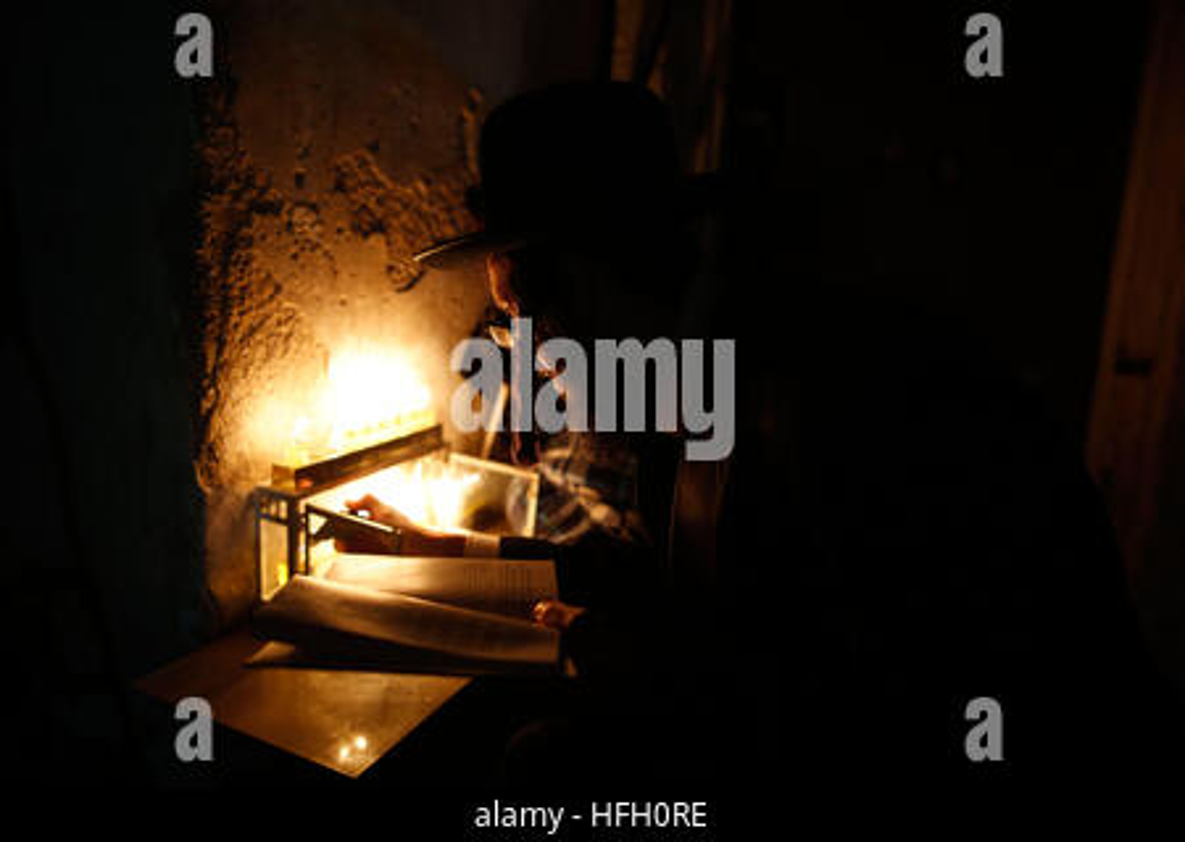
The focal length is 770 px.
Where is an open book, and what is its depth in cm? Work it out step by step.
Pixel: (414, 617)
Edge pixels: (254, 619), (554, 598)
Span in pixels = √((554 - 254)² + (619 - 598)²) = 301 px
Real span ≈ 34.3 cm
Depth = focal length × real span / span in pixels = 770 × 34.3 / 301 = 87.7 cm
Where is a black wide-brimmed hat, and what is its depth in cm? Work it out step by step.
Pixel: (575, 172)
Edge pixels: (417, 256), (672, 140)
Span in pixels = √((672 - 417)² + (256 - 140)²) = 280 px
Real span ≈ 34.7 cm
Depth = focal length × real span / span in pixels = 770 × 34.7 / 280 = 95.4 cm
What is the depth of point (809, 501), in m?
0.659
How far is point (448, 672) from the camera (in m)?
0.831
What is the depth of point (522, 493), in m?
1.373
